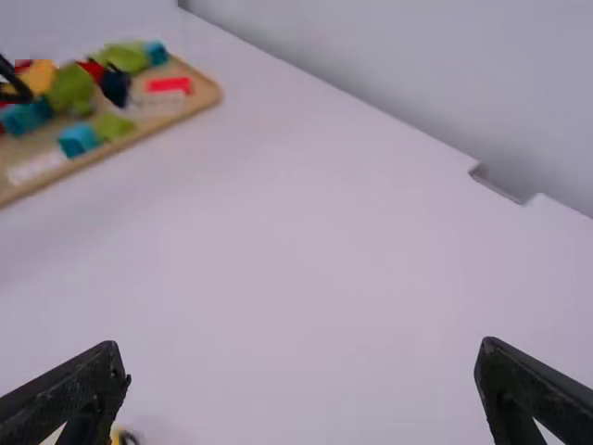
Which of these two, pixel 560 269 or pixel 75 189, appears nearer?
pixel 560 269

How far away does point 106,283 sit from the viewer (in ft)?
1.07

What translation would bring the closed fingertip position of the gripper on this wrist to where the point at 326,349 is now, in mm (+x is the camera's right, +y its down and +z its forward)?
(21, 59, 182)

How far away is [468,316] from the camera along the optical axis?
0.29 meters

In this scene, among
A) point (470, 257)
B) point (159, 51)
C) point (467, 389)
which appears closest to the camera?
point (467, 389)

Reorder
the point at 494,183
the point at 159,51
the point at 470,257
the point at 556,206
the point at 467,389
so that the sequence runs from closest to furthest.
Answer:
the point at 467,389 → the point at 470,257 → the point at 556,206 → the point at 494,183 → the point at 159,51

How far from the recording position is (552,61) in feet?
1.07

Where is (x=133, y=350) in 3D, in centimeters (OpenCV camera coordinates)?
(-12.9, 9.8, 28.5)

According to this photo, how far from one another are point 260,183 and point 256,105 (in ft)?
0.53

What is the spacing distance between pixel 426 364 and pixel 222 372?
0.15 meters

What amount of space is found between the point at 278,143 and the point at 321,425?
314mm

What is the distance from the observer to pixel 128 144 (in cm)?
45.6

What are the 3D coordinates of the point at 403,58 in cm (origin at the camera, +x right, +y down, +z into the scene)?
(13.0, -20.7, 44.5)

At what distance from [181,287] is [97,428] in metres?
0.24

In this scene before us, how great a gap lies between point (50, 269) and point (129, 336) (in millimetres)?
119

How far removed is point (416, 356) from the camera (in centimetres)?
27.0

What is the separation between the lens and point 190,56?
0.62 metres

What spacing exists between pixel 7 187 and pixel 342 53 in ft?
1.51

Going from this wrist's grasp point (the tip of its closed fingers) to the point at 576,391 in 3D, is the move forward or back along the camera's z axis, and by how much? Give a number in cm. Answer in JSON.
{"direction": "back", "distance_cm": 3.0}

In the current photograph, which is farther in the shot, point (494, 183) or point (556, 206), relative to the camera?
point (494, 183)

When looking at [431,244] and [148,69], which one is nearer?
[431,244]

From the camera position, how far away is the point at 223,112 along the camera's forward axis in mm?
498

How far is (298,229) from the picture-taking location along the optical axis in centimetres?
35.5

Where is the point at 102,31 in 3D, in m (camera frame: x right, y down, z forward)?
(-0.387, -0.386, 0.712)

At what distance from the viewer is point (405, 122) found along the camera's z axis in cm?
49.3

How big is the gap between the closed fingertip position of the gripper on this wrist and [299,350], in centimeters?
19.2

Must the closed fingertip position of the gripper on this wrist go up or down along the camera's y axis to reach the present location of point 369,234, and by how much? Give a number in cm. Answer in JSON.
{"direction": "up", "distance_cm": 2.8}
